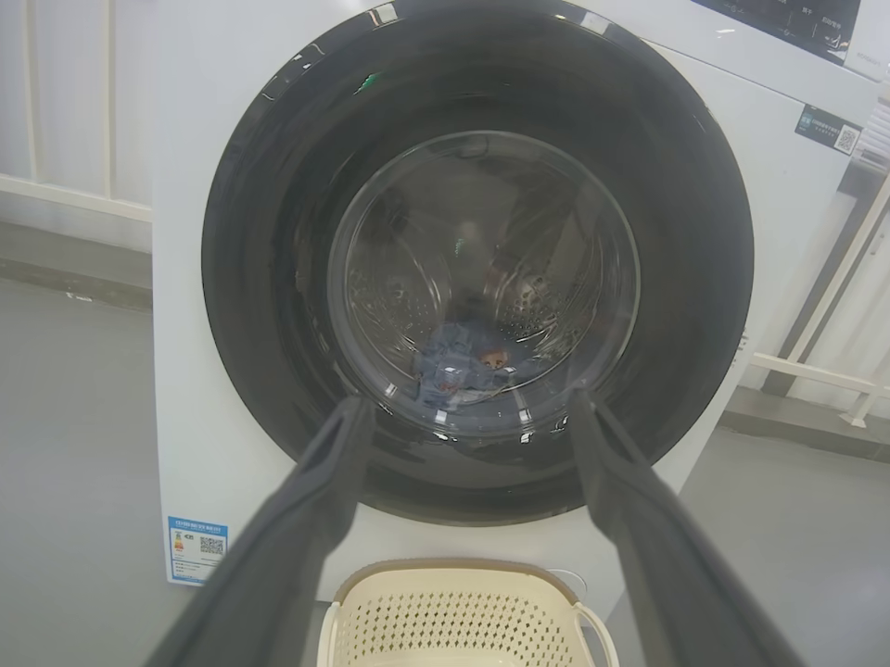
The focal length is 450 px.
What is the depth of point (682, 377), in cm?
44.0
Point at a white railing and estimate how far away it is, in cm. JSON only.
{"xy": [15, 186], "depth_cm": 105.4}
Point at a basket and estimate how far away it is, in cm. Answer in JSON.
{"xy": [423, 612], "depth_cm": 55.7}
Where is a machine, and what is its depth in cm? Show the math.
Position in the image: (493, 191)
Opposite edges: (155, 307), (772, 307)
Apparent size = 772 - 155 = 617 px
True size ≈ 59.1 cm
Depth = focal length * true size / apparent size = 450 * 59.1 / 617 = 43.1 cm
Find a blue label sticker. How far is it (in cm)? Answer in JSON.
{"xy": [197, 535], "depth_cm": 51.5}
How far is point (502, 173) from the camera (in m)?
0.402
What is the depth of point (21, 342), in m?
0.921
